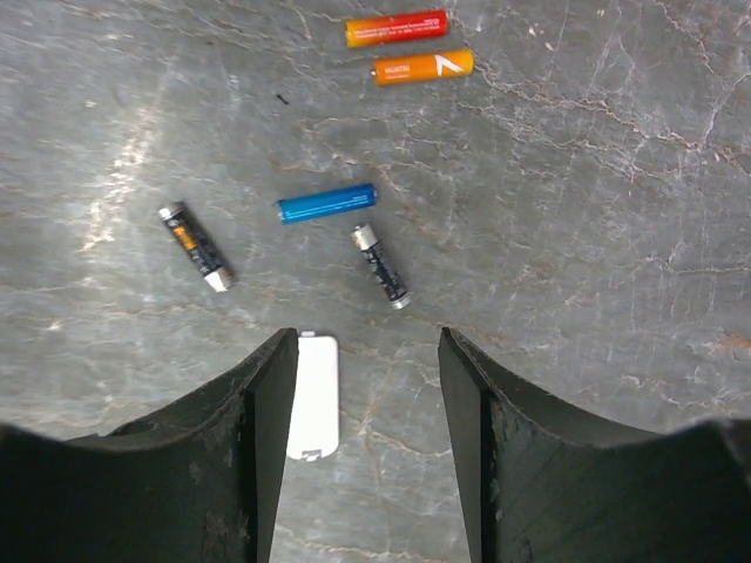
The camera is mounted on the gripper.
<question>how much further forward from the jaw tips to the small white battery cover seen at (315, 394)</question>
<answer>Approximately 1.9 cm.</answer>
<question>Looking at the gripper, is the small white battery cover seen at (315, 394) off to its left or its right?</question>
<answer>Should be left.</answer>
